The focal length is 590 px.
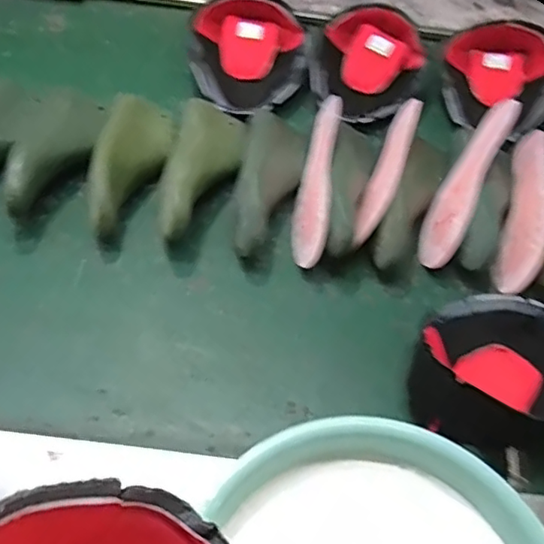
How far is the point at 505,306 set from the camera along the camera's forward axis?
0.71 meters

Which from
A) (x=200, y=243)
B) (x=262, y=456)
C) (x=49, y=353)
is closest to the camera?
(x=262, y=456)

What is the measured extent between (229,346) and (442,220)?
329 millimetres

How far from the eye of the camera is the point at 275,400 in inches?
26.03

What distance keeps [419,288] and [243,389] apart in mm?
269

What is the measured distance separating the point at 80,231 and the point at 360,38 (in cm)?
53.7

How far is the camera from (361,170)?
2.649 feet

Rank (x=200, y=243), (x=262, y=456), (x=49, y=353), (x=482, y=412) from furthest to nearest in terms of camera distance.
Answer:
(x=200, y=243) → (x=49, y=353) → (x=482, y=412) → (x=262, y=456)

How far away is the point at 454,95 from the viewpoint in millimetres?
914

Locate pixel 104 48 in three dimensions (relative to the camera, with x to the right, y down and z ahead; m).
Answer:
(-0.276, -0.368, 0.975)

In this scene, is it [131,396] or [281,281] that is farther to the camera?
[281,281]

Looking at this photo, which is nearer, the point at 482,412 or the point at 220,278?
the point at 482,412

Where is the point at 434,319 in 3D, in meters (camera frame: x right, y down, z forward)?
(0.190, 0.056, 0.685)

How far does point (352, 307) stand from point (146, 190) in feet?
1.10

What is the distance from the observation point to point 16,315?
0.73m

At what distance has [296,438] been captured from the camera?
0.50m

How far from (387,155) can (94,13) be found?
58.9 centimetres

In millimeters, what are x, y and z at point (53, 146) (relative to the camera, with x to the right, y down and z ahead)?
(-285, -163, 774)

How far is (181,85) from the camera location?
945 millimetres

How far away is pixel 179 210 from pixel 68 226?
0.17m

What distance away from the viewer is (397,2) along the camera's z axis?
106.6cm

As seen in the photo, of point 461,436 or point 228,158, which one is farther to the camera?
point 228,158

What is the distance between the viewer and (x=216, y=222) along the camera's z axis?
796mm
